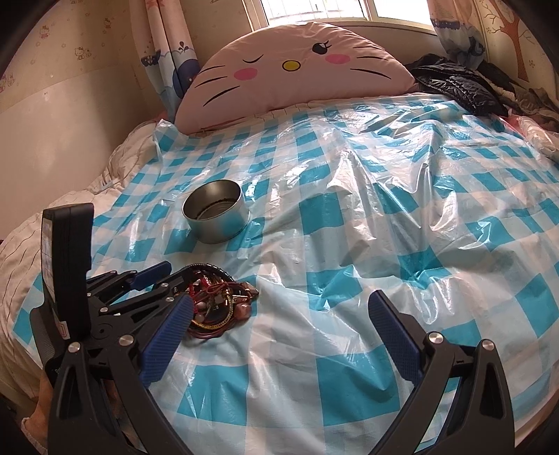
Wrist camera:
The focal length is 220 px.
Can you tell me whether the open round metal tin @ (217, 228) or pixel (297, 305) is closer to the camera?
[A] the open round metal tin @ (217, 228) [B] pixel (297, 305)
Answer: B
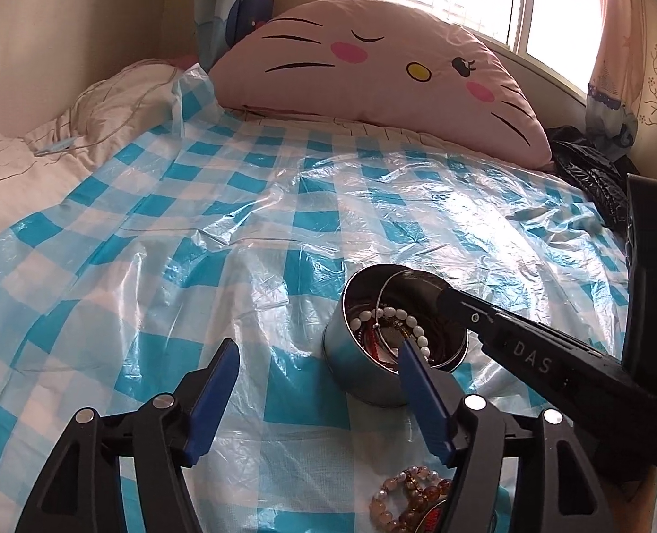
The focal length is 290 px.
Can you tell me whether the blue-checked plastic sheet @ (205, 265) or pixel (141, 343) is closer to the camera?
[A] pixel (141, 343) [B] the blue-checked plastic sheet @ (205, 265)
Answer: A
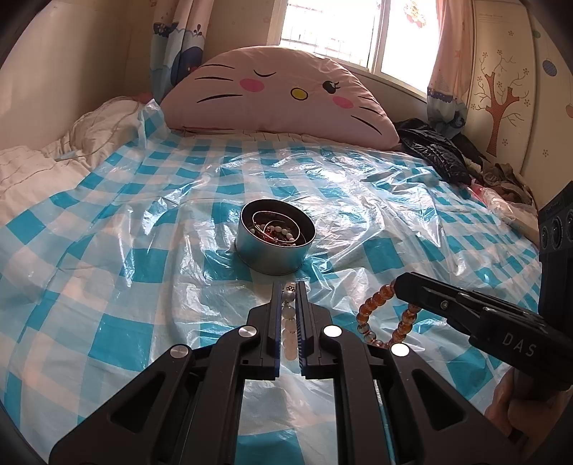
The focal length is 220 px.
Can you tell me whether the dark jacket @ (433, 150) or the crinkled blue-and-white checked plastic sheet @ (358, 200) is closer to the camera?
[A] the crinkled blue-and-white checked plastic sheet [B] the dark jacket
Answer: A
